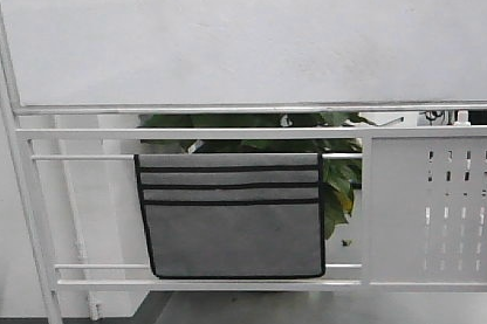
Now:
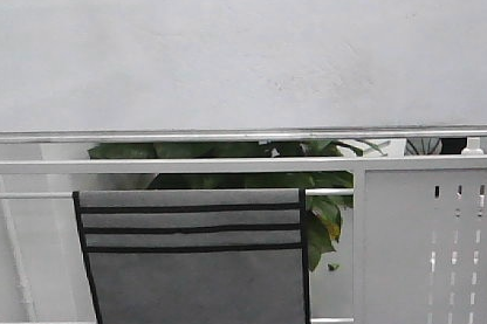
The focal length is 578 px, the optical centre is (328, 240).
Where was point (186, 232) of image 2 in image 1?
[225, 188]
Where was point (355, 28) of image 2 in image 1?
[364, 20]
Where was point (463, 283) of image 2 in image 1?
[453, 235]
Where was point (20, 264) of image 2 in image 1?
[78, 224]
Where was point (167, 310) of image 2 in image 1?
[208, 254]
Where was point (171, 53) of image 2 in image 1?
[216, 40]
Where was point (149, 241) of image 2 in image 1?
[194, 196]
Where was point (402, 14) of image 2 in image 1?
[402, 9]
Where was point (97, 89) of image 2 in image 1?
[157, 69]
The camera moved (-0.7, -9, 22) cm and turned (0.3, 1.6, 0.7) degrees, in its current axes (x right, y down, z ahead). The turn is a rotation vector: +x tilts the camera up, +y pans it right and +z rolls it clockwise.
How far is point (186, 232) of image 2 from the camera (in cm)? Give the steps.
In image 1: (225, 188)
Lens distortion: small
Without the rotation = (225, 188) rotated by (-0.3, -1.6, -0.7) degrees = (208, 192)
Shift in y = 192 - 232 = -40 px
Pixels from centre = 192 - 240 = -48 px
Depth = (focal length * move down - pixels from centre * move ahead) / shift = (578 * (-9) - (-48) * 22) / (-40) = (-5202 - (-1056)) / (-40) = -4146 / (-40) = 103.7 cm
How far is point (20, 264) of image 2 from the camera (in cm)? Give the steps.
In image 1: (78, 224)
Lens distortion: small
Without the rotation = (78, 224) rotated by (-0.3, -1.6, -0.7) degrees = (58, 230)
Shift in x = 58 - 20 = 38 px
Pixels from centre = 58 - 328 = -270 px
Depth = (focal length * move right - pixels from centre * move ahead) / shift = (578 * (-0.7) - (-270) * 22) / 38 = (-404.6 - (-5940)) / 38 = 5535.4 / 38 = 145.7 cm
